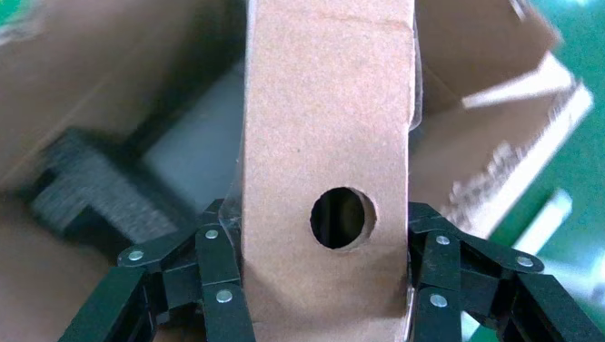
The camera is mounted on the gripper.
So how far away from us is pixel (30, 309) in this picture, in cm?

Around 28.7 centimetres

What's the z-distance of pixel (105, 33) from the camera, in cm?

Around 31.1 centimetres

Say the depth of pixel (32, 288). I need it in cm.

Around 30.2 centimetres

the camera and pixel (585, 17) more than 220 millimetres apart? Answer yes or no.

Yes

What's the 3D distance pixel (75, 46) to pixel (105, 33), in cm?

Around 2.7 centimetres

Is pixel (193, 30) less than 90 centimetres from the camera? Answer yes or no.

Yes

